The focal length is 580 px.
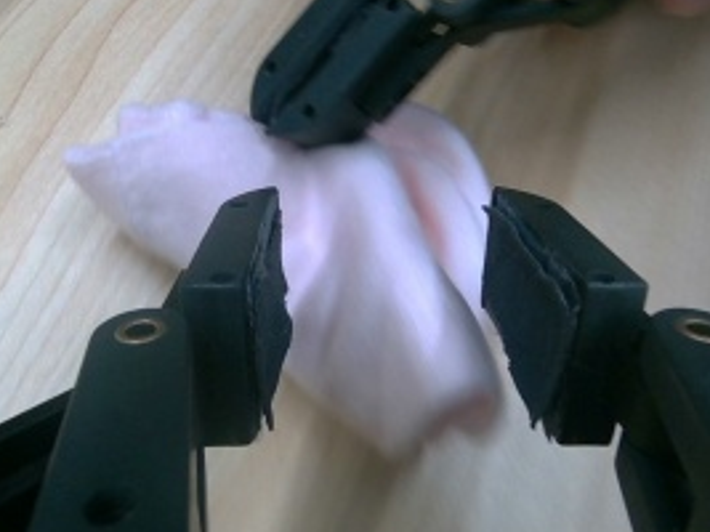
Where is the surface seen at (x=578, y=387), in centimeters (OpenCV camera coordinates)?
(2.8, 1.5, 7.4)

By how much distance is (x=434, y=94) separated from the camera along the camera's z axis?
0.17 m

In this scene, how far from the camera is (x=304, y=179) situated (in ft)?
0.39

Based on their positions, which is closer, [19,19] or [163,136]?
[163,136]

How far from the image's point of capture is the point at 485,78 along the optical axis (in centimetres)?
17.8

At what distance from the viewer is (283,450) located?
0.419 ft

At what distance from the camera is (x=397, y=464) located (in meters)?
0.13

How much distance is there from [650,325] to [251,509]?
89mm

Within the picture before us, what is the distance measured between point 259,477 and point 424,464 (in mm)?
36

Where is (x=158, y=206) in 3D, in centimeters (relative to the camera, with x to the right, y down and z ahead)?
(-4.1, -1.2, 11.8)

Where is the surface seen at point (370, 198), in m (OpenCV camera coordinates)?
(0.003, -0.013, 0.111)

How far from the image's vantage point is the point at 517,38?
0.19 meters

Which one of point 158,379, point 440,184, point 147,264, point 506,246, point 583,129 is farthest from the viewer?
point 583,129

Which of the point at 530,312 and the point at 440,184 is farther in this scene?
the point at 440,184

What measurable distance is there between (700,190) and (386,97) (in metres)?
0.10

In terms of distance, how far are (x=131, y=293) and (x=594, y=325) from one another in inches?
4.27

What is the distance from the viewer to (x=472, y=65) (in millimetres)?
180

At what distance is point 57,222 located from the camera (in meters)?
0.15

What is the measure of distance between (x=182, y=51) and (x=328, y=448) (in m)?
0.12

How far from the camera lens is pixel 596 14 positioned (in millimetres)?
107

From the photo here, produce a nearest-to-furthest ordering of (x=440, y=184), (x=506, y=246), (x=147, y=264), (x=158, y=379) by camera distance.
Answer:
(x=158, y=379) < (x=506, y=246) < (x=440, y=184) < (x=147, y=264)

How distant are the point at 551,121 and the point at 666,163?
0.04 metres

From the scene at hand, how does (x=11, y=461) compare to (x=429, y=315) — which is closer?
(x=11, y=461)
